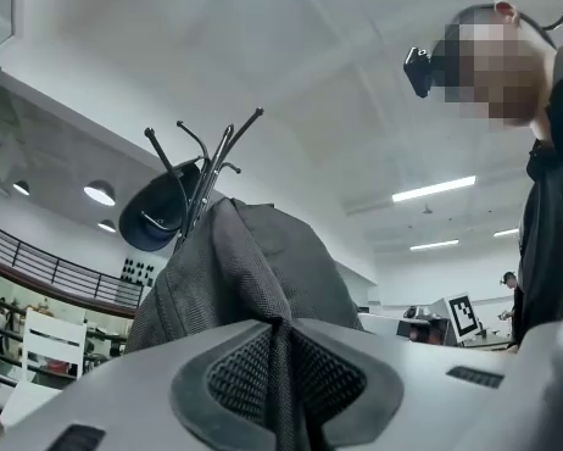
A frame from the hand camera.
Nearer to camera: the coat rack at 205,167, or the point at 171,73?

The nearer to the camera, of the coat rack at 205,167 and the point at 171,73, is the coat rack at 205,167.

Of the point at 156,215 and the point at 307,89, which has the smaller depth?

Depth-wise, of the point at 156,215 and the point at 307,89, the nearer is the point at 156,215.

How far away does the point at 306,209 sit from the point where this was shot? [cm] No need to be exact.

By my estimate, the point at 306,209 is 292 cm from the camera.

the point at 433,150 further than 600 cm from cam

no

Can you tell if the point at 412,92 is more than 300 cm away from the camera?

no

